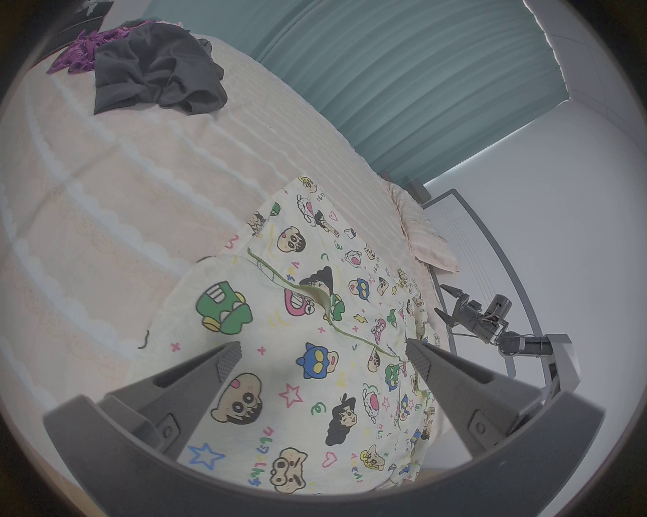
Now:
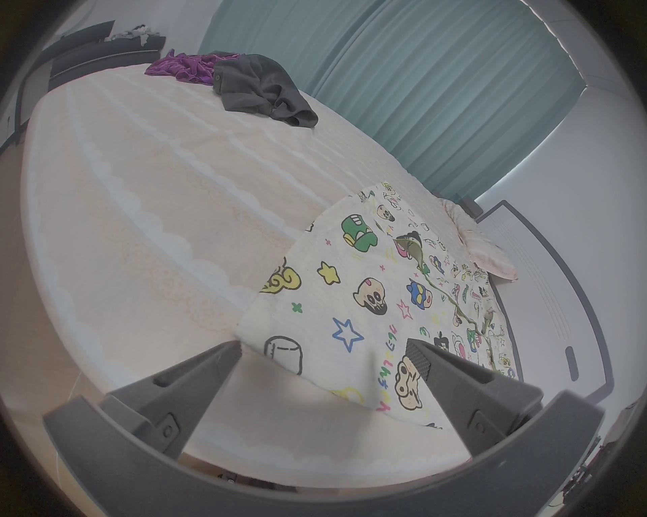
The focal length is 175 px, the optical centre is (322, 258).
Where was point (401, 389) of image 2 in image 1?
[278, 479]
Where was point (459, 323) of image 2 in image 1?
[377, 365]
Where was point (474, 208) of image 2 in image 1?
[423, 193]
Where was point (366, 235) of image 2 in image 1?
[233, 313]
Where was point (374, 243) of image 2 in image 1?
[248, 320]
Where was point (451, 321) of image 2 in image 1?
[365, 368]
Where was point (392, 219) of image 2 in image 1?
[301, 247]
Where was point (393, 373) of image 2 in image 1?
[267, 470]
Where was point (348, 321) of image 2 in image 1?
[205, 445]
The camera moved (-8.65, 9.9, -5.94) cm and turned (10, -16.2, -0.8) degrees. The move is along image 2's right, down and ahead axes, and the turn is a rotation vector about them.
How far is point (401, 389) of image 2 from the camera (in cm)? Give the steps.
Match in image 1: (278, 479)
Lens distortion: too large to triangulate
Depth by eye ≈ 11.5 cm
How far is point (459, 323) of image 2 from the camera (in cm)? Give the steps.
Match in image 1: (377, 365)
Lens distortion: too large to triangulate
Depth by eye ≈ 24.1 cm
